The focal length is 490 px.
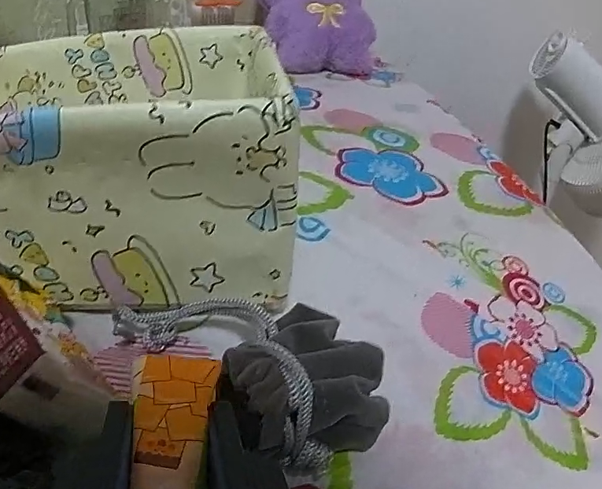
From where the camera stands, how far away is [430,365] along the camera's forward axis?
200mm

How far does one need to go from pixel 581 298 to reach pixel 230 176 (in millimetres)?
214

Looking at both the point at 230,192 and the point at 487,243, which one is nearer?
the point at 230,192

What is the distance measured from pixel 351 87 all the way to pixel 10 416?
47.0cm

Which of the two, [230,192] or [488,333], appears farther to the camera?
[488,333]

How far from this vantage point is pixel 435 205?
0.312 metres

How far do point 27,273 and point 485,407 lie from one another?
7.95 inches

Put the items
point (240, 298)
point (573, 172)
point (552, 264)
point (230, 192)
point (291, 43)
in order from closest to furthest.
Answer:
point (230, 192), point (240, 298), point (552, 264), point (291, 43), point (573, 172)

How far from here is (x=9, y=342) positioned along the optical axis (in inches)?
4.78

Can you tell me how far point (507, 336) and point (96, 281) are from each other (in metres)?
0.191

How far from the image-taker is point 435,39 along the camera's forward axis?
2.298ft

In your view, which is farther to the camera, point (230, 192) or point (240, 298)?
point (240, 298)

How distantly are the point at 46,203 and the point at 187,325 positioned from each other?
0.262 feet

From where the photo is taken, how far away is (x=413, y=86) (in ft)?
1.774

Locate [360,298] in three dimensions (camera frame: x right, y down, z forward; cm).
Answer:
(2.9, 2.5, 23.0)

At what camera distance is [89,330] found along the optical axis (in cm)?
19.3

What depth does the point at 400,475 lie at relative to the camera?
15.6 centimetres

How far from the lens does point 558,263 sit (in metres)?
0.277

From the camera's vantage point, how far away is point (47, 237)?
173mm

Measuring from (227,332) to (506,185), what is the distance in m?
0.258

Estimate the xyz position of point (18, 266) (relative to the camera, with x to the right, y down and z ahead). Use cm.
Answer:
(-11.7, 0.7, 17.8)

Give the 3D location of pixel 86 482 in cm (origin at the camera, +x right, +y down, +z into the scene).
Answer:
(-3.7, 4.3, 7.4)

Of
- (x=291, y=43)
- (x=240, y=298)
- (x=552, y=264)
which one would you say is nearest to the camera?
(x=240, y=298)
